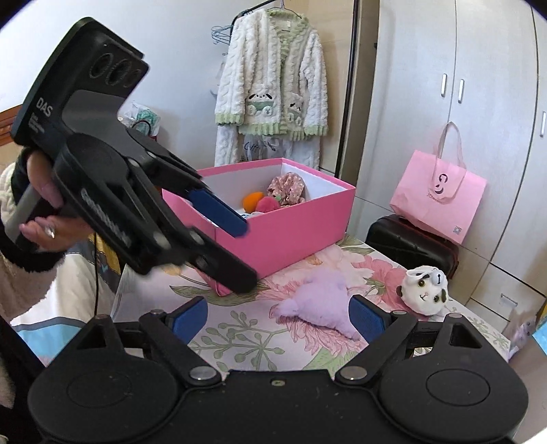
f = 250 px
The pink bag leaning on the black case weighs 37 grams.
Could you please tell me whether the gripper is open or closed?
It is open.
how far away is point (235, 354) from the camera in this shot
A rough figure will do.
Around 0.26m.
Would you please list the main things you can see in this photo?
Pink box, plush toys, pink bag, black case, cardigan, cabinets, floral cloth, gripper.
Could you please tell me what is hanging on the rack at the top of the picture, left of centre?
It is a fluffy, pale cardigan with animal faces on it.
Estimate the camera's range to the round white-and-black plush animal @ (424, 290). A rough figure will do.
Depth: 0.30m.
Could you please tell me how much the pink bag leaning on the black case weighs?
The pink bag weighs 37 grams.
